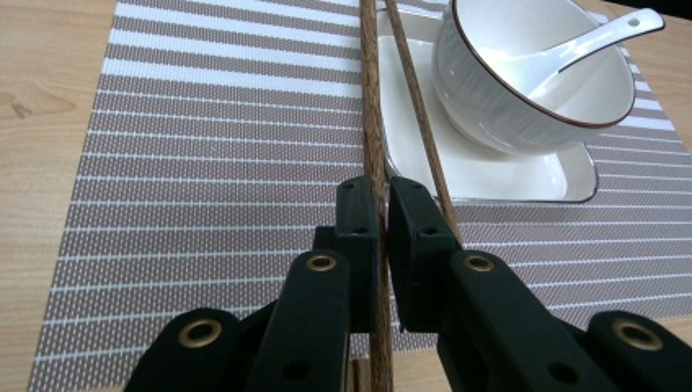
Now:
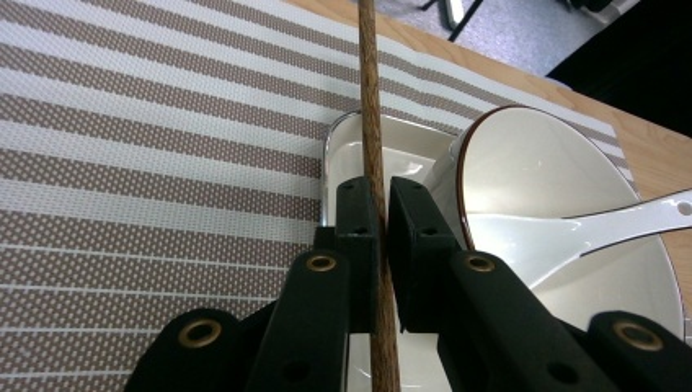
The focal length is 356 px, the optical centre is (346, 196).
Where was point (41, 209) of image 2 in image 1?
[204, 81]
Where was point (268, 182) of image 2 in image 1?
[330, 63]
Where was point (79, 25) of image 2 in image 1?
out of view
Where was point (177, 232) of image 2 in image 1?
[281, 92]
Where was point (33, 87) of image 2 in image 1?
[181, 18]
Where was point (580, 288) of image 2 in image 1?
[568, 107]
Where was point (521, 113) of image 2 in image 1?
out of view
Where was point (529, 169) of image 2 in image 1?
[515, 25]
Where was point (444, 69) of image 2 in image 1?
out of view
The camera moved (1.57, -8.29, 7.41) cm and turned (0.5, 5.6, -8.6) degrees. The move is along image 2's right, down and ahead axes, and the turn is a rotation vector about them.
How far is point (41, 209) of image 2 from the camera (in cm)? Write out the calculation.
Same point in image 1: (204, 81)
Lens distortion: small
Without the rotation = (204, 81) rotated by (-0.5, -5.6, 8.6) degrees = (182, 56)
Parallax in y = 56 - 209 = -153 px
Pixels from centre = 56 - 196 = -140 px
Depth = (focal length * move down - pixels from centre * move ahead) / parallax = (356 * (-8.29) - (-140) * 7.41) / (-153) = (-2951.24 - (-1037.4)) / (-153) = -1913.84 / (-153) = 12.5 cm
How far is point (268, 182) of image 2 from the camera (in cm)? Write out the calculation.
Same point in image 1: (330, 63)
Lens distortion: small
Without the rotation = (330, 63) rotated by (-0.5, -5.6, 8.6) degrees = (315, 62)
Parallax in y = 62 - 182 = -120 px
Pixels from centre = 62 - 196 = -134 px
Depth = (focal length * move down - pixels from centre * move ahead) / parallax = (356 * (-8.29) - (-134) * 7.41) / (-120) = (-2951.24 - (-992.94)) / (-120) = -1958.3 / (-120) = 16.3 cm
